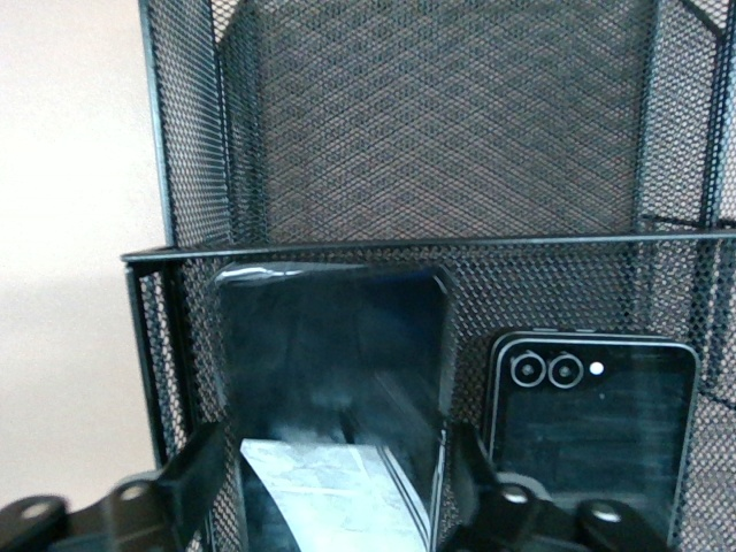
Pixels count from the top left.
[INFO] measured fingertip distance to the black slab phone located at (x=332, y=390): 2.0 centimeters
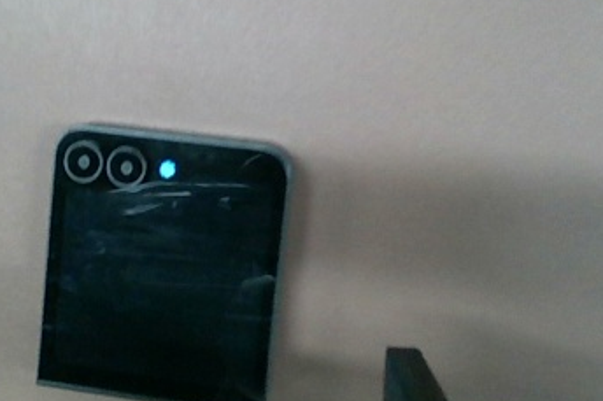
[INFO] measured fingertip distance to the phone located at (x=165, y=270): 5.0 centimeters
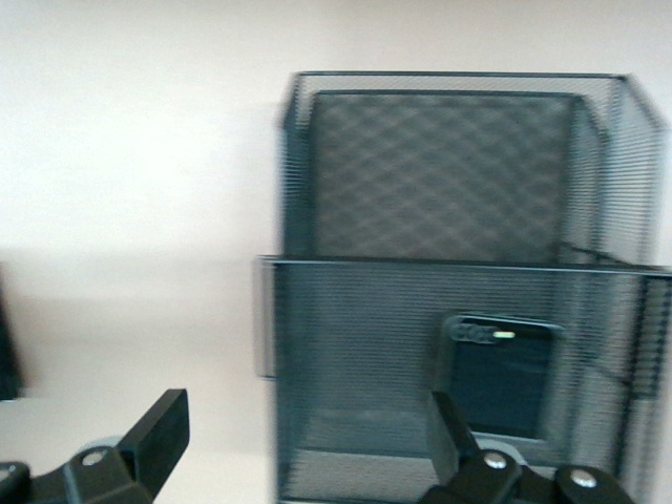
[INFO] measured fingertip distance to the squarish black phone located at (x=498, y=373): 15.5 centimeters
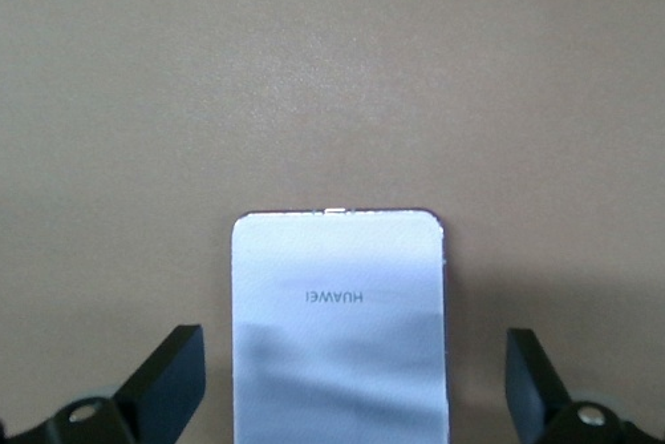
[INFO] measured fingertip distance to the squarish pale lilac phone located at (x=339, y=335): 1.5 centimeters
